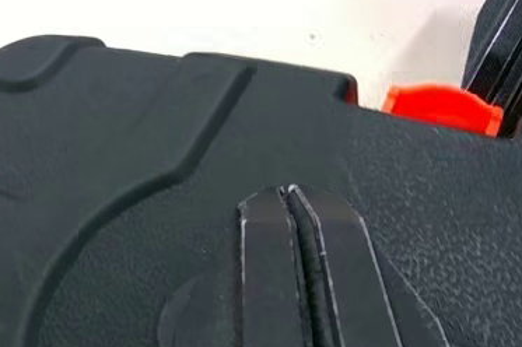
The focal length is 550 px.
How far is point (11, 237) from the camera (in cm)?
11.8
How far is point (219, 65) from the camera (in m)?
0.146
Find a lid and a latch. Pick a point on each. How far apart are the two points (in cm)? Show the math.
Lid: pixel (90, 244), depth ~ 11.2 cm
Latch: pixel (442, 111), depth ~ 13.4 cm
Gap in the image plane ~ 8.5 cm
Depth gap = 13.4 - 11.2 = 2.2 cm
Straight-line distance = sqrt(gap in the image plane**2 + depth gap**2) = sqrt(8.5**2 + 2.2**2) = 8.8 cm
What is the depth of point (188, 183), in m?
0.120
